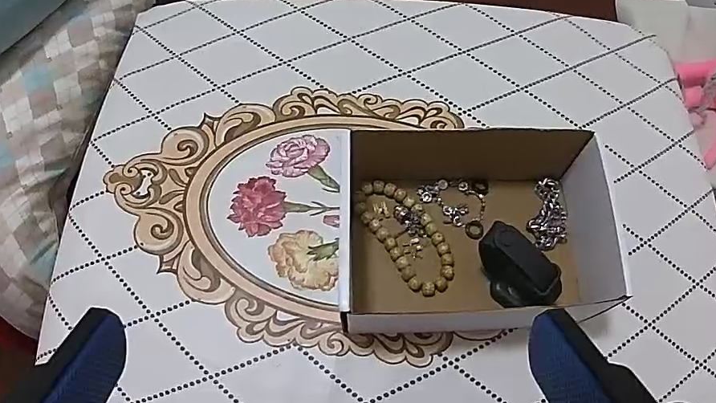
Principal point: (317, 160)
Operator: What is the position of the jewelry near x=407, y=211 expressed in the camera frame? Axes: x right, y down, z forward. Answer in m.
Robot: (0.061, 0.032, 0.355)
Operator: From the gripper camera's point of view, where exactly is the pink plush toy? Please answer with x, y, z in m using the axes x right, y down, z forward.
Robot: (0.691, -0.146, 0.662)
